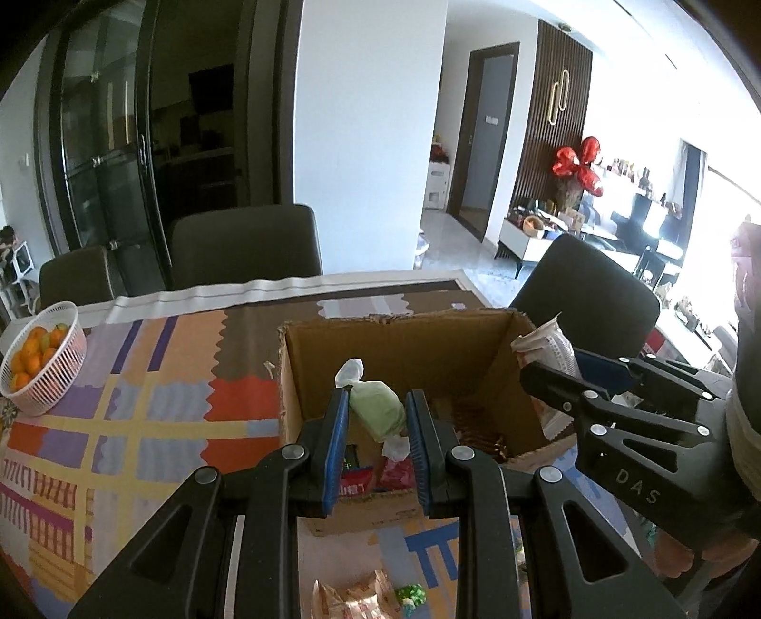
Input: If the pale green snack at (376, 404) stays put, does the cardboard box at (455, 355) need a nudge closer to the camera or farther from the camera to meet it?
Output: closer
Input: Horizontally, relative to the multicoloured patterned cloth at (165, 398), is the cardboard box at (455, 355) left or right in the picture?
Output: right
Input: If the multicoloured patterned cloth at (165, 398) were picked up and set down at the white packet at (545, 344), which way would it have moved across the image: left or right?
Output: right
